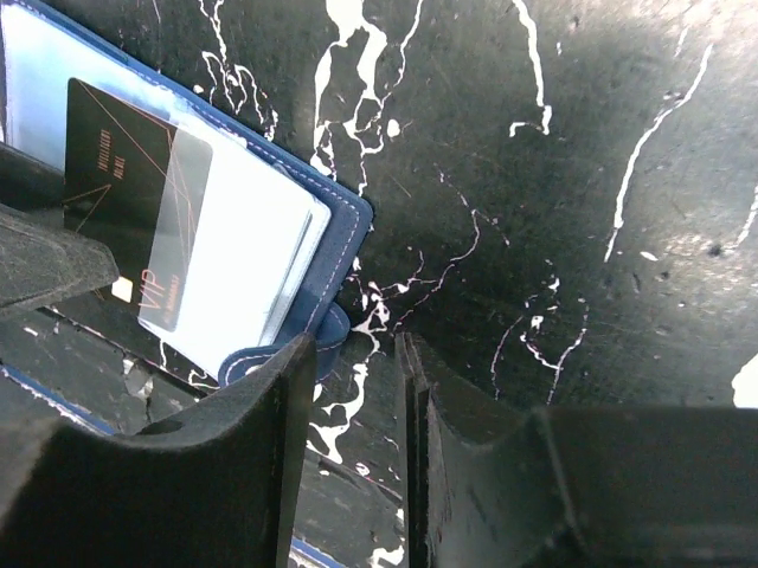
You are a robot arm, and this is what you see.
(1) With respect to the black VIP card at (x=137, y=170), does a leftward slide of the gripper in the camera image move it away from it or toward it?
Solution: Toward it.
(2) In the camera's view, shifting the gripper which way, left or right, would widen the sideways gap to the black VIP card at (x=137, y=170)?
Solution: Right.
